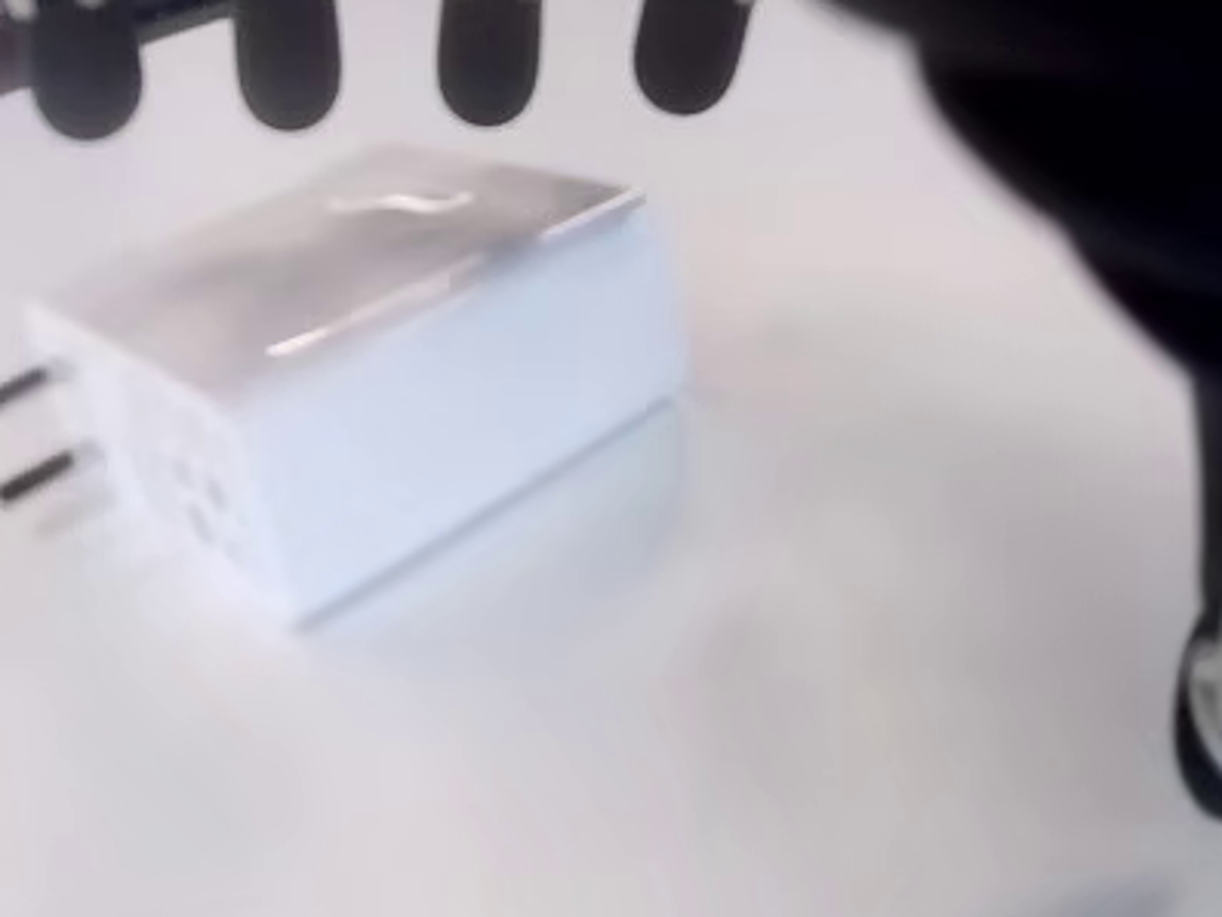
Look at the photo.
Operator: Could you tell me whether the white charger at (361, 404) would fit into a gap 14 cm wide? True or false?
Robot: true
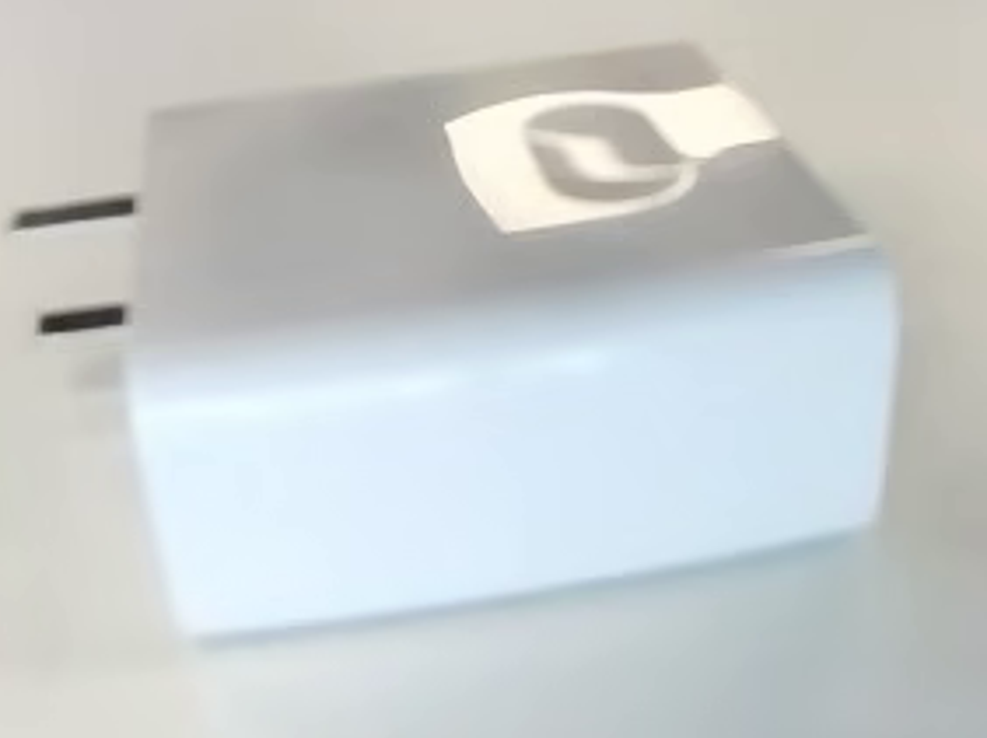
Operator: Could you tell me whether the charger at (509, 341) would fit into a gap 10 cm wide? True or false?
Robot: true
